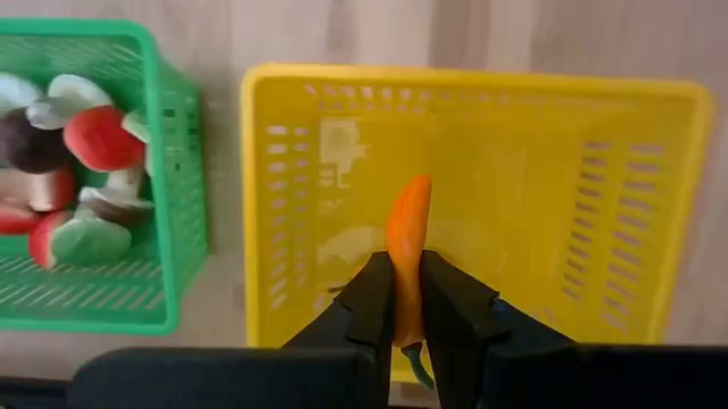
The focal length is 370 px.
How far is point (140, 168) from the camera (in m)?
0.174
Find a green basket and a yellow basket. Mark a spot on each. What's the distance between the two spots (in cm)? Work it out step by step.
Green basket: at (117, 297), depth ≈ 15.8 cm
Yellow basket: at (560, 157), depth ≈ 17.4 cm
Offset across the image ≈ 20.9 cm
Depth offset = 17.4 - 15.8 = 1.6 cm
Straight-line distance = √(offset across the image² + depth offset²) = √(20.9² + 1.6²) = 21.0 cm
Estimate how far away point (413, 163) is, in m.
0.178
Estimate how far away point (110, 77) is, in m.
0.168
